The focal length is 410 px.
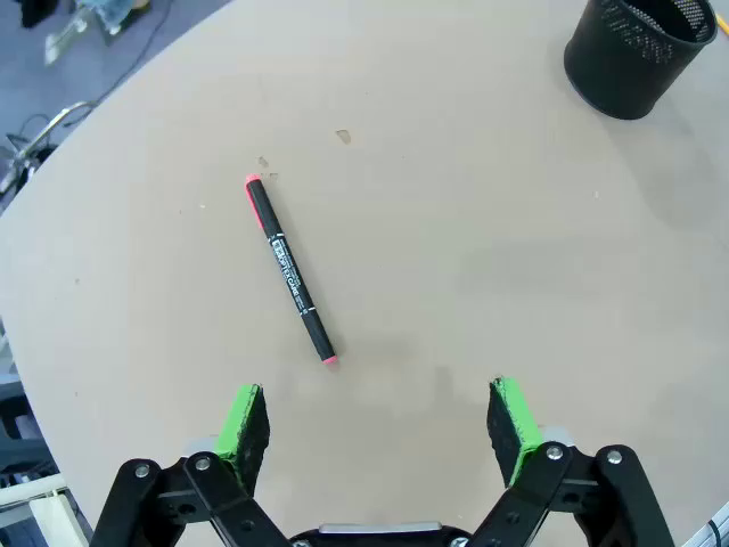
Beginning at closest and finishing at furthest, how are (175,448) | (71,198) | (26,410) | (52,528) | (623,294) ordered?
(623,294)
(175,448)
(71,198)
(52,528)
(26,410)

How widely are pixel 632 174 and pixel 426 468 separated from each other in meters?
0.237

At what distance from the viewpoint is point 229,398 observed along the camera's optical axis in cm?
25.7

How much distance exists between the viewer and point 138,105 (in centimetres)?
29.7

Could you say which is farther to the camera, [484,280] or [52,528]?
[52,528]

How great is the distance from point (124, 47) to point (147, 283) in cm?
176.0

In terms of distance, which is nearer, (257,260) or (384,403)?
(384,403)

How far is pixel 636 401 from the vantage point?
0.718 ft

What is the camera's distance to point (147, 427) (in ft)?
0.866

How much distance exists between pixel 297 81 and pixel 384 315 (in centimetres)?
17.8

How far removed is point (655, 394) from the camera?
0.217m

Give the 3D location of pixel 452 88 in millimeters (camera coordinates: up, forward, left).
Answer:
(131, 258, -61)

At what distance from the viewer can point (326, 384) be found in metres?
0.249

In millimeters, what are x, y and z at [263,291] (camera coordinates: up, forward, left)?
(-8, 261, 65)

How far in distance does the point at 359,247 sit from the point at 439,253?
49mm

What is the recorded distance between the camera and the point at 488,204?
24.6cm

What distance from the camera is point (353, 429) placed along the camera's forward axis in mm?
244

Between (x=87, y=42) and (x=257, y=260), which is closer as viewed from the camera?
(x=257, y=260)

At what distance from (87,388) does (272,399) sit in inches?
6.66

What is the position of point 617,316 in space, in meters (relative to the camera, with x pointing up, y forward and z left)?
(-0.023, 0.227, -0.160)

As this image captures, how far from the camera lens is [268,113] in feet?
0.903

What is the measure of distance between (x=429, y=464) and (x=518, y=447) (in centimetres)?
14.8

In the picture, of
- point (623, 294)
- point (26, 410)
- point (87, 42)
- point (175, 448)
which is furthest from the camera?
point (87, 42)
